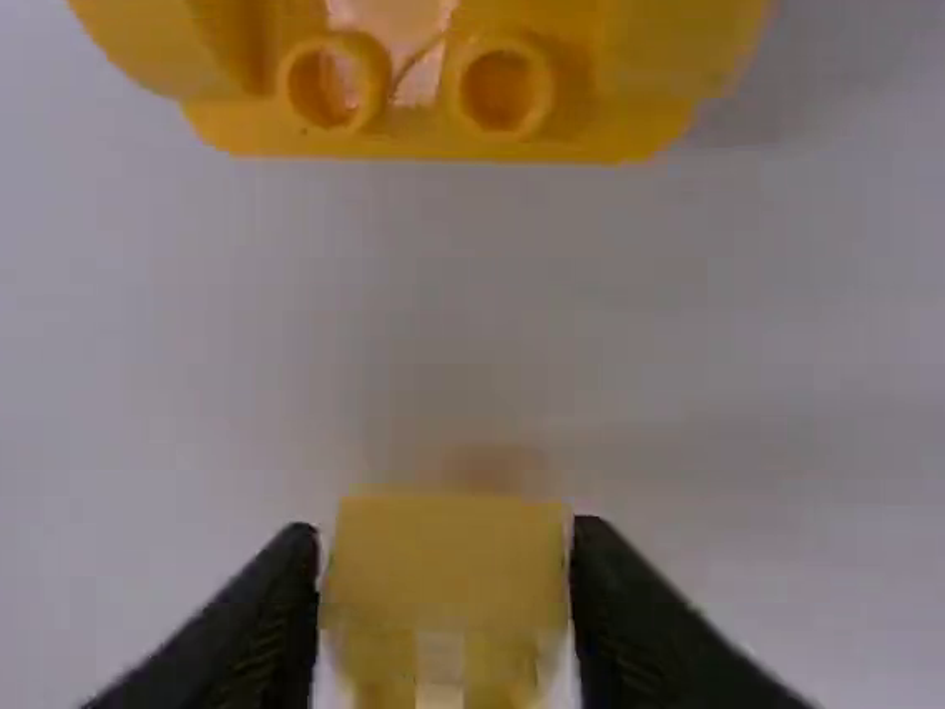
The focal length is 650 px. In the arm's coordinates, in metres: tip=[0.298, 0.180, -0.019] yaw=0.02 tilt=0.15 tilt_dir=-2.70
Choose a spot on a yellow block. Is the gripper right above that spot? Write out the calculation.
Yellow block: pixel (445, 585)
Going straight down, the gripper lands at: (448, 557)
Offset right in the picture ≈ 0.001 m
Offset up in the picture ≈ 0.005 m (measured in the arm's xy plane; from this camera angle, the point appears below the landing spot)
Picture right, in the arm's axes = (cos(yaw), sin(yaw)) = (cos(0.02), sin(0.02)) = (1.000, 0.020)
Picture up, in the arm's axes = (-sin(yaw), cos(yaw)) = (-0.020, 1.000)
Move = offset right × picture right + offset up × picture up = 0.001 × (1.000, 0.020) + 0.005 × (-0.020, 1.000) = (0.001, 0.005) m
Target = tip + move = (0.298, 0.180) + (0.001, 0.005) = (0.299, 0.185) m
Distance to move = √(0.001² + 0.005²) = 0.005 m
Lined up (within 0.02 m)? 0.005 < 0.02, so yes
